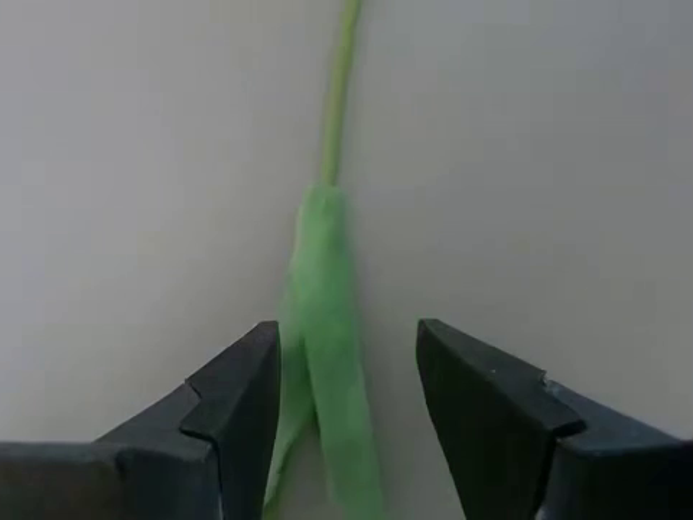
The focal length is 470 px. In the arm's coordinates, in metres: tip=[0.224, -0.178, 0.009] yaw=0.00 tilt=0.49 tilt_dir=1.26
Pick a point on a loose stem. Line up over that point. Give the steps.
Loose stem: at (322, 360)
Where the gripper would land: (338, 344)
Gap right in the image ≈ -0.004 m
Gap up in the image ≈ -0.004 m
Image right, in the arm's axes = (cos(yaw), sin(yaw)) = (cos(0.00), sin(0.00)) = (1.000, 0.000)
Image up, in the arm's axes = (-sin(yaw), cos(yaw)) = (0.000, 1.000)
Move = gap right * image right + gap up * image up = -0.004 * (1.000, 0.000) + (-0.004) * (0.000, 1.000) = (-0.004, -0.004) m
New position = tip + move = (0.224, -0.178) + (-0.004, -0.004) = (0.220, -0.182) m
Distance to move = sqrt((-0.004)^2 + (-0.004)^2) = 0.006 m
Already lined up (within 0.02 m)? 0.006 < 0.02, so yes
